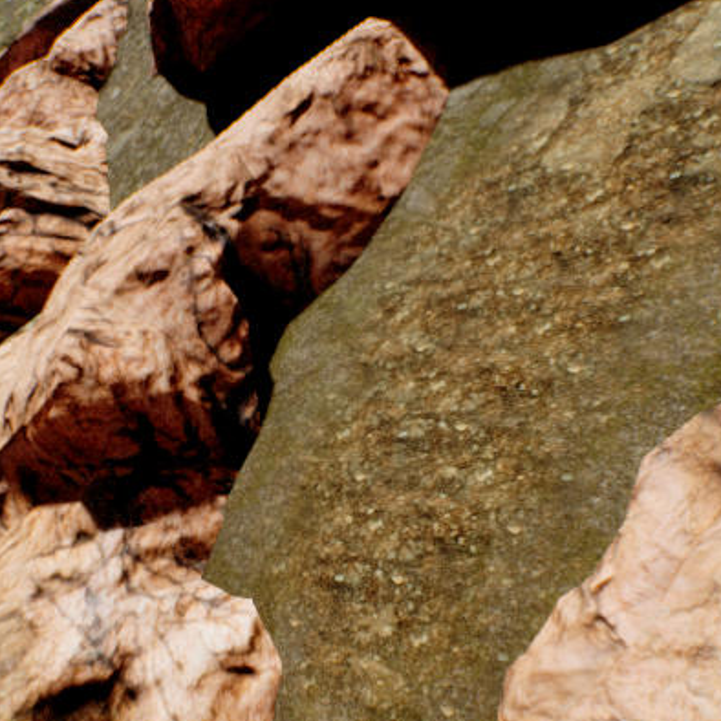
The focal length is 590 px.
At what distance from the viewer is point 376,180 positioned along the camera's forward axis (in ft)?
50.3

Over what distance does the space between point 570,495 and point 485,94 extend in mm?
10406

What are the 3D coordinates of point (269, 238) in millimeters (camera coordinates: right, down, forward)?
(-2318, -2946, 14849)

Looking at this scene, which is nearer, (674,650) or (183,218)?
(674,650)

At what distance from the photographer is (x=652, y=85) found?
12965 mm

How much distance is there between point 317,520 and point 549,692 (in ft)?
16.6

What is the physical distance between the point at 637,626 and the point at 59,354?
12.0m

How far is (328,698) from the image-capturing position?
940 cm

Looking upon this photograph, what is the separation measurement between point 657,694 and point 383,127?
13.6 m

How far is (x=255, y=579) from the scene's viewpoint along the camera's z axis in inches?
437

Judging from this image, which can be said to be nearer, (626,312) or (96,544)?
(626,312)

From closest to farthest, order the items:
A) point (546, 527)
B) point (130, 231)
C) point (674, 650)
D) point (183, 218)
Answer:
1. point (674, 650)
2. point (546, 527)
3. point (183, 218)
4. point (130, 231)

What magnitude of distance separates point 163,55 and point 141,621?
25.1m

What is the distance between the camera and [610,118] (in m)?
13.1

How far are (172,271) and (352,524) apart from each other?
284 inches

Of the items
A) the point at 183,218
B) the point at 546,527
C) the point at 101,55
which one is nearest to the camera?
the point at 546,527

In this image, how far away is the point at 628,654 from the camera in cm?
691

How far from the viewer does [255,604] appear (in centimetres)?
1082

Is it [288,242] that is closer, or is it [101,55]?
[288,242]

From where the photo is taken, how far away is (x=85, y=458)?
12.6 m

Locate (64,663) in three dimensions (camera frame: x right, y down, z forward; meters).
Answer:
(-5.54, 5.68, 9.91)

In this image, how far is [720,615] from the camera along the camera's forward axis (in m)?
6.38

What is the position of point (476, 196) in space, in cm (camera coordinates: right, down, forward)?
(252, -357, 1395)
